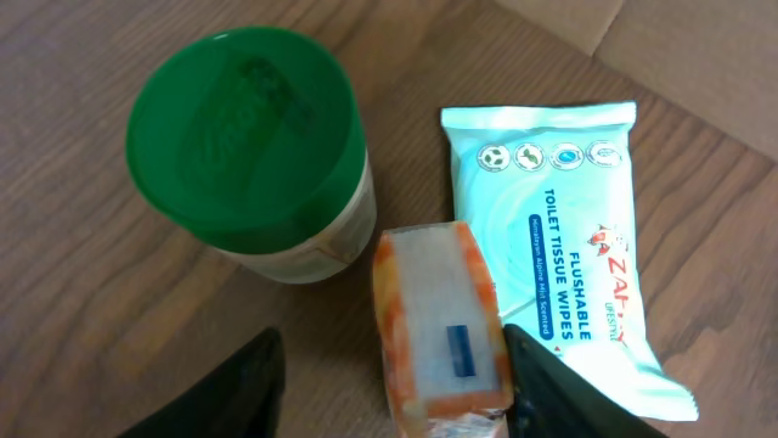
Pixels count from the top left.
The packet seen at (541, 169) sits on which side of the fingers, left or right?
The packet seen at (541, 169)? right.
by how far is the packet seen at (541, 169) above or below the gripper axis in the wrist cam image
Measure in cm.
Roughly 1.9 cm up.
Moving forward 5.3 cm along where it's aimed, does the hand stay short of the packet seen at (541, 169)? Reply YES or NO.
YES
